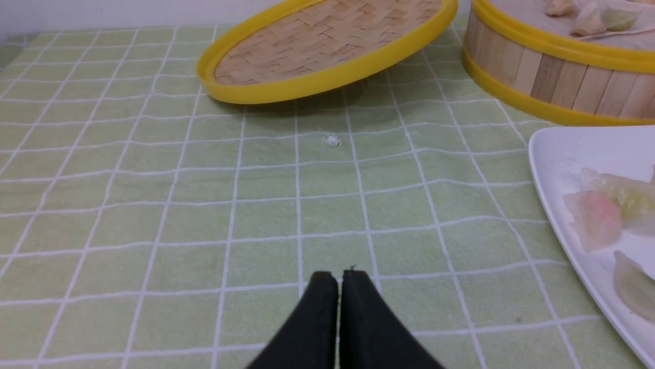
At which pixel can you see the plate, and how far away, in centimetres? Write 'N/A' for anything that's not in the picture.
<557, 149>, 35.2 centimeters

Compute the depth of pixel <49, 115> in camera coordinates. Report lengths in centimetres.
43.7 centimeters

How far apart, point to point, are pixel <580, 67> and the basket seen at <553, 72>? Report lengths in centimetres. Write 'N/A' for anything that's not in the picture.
2.1 centimeters

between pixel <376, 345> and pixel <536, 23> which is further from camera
pixel <536, 23>

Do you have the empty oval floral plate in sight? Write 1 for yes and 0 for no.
0

